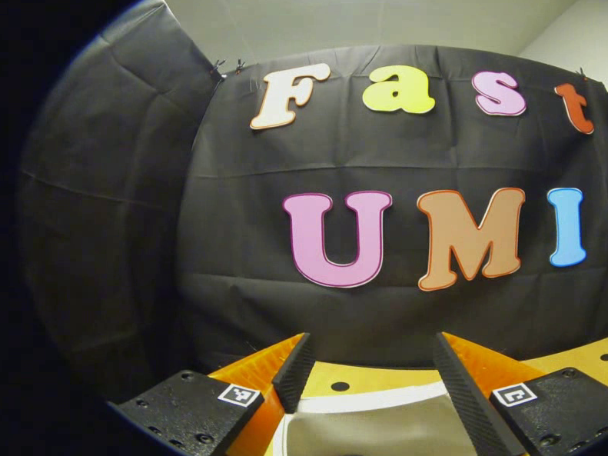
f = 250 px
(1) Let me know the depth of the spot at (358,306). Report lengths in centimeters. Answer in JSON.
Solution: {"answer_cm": 64}
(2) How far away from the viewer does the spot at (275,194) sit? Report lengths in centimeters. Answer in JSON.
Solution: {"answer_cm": 70}
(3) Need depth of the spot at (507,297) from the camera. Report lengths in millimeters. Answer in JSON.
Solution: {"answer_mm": 502}
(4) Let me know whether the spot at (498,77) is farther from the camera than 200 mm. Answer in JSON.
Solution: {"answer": true}
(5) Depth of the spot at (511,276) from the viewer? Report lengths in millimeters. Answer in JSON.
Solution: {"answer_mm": 500}
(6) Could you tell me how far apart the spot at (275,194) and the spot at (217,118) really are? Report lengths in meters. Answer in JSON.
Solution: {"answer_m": 0.43}
